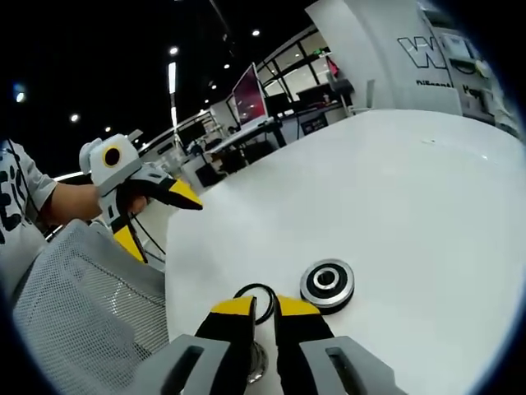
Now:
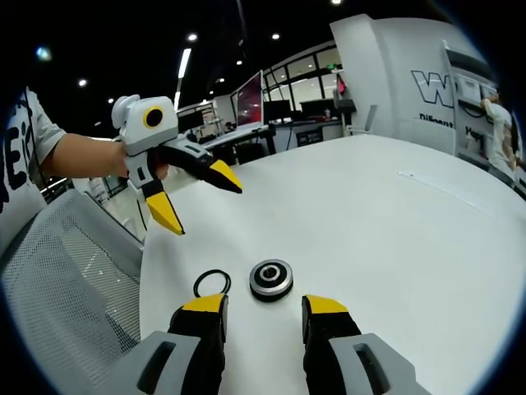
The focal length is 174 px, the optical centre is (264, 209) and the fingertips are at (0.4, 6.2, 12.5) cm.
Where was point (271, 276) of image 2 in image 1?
[329, 283]
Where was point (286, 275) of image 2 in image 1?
[347, 279]
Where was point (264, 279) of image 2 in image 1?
[320, 287]
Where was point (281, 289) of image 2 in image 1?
[343, 297]
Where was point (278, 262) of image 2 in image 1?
[333, 263]
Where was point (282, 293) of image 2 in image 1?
[344, 302]
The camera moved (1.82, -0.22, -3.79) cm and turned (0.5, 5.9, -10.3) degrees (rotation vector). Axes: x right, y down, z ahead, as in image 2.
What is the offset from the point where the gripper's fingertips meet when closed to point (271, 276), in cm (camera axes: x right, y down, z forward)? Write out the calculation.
In image 1: (329, 283)
Lens distortion: too large to triangulate
Depth by eye: about 15.5 cm
Right of the camera: about 0.7 cm
Down from the camera: about 6.4 cm
Offset = (right, down, depth) - fingertips = (0.7, 6.4, 15.5) - (0.4, 6.2, 12.5) = (0.3, 0.2, 3.0) cm
Between the fingers? no
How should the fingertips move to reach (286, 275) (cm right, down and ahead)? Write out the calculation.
In image 1: (347, 279)
Lens distortion: too large to triangulate
Depth by eye: about 15.3 cm
Right of the camera: about 2.0 cm
Down from the camera: about 6.2 cm
Offset = (right, down, depth) - fingertips = (2.0, 6.2, 15.3) - (0.4, 6.2, 12.5) = (1.6, 0.0, 2.8) cm
Between the fingers? no
